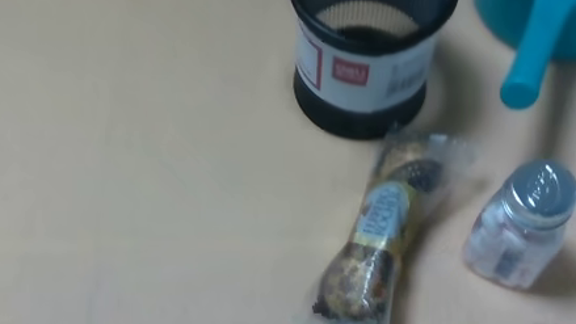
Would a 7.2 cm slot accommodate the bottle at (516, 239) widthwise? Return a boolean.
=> true
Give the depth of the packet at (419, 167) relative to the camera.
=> 43.0 cm
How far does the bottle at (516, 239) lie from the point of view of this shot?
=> 38.6 cm
